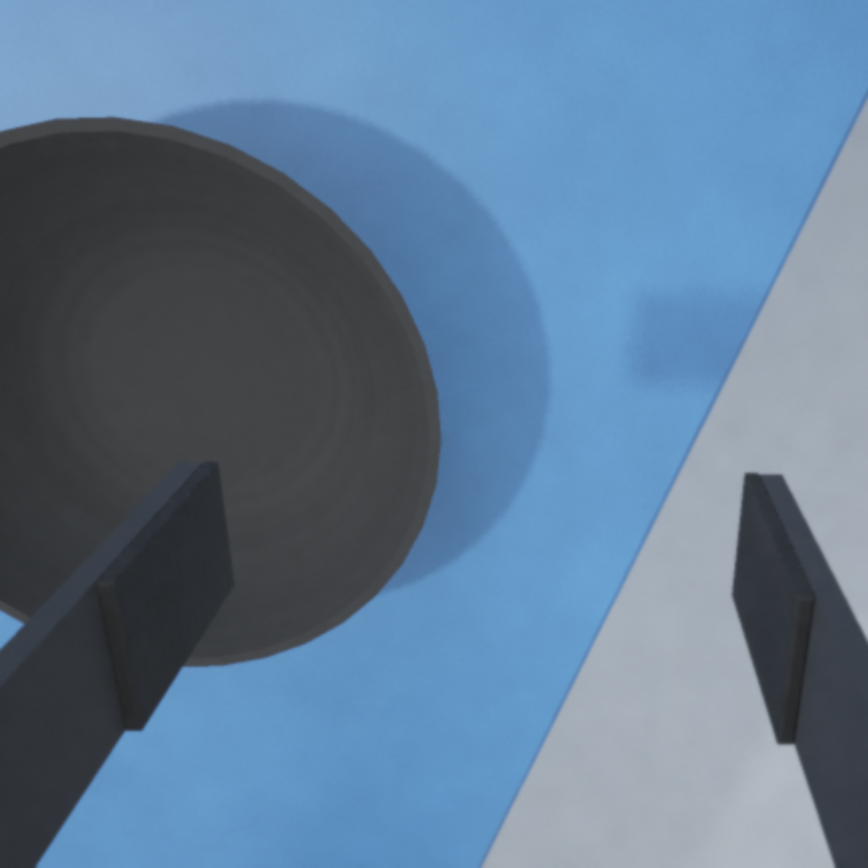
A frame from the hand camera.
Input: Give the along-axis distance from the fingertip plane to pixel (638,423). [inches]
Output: Around 4.8 inches forward.
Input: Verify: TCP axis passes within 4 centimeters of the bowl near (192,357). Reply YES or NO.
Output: NO.
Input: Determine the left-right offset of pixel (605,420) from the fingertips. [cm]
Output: 2.6 centimeters right, approximately.
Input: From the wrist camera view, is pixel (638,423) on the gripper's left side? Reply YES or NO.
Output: NO.
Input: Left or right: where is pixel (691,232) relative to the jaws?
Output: For pixel (691,232), it's right.
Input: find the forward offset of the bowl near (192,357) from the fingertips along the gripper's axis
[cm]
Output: 11.4 centimeters ahead.
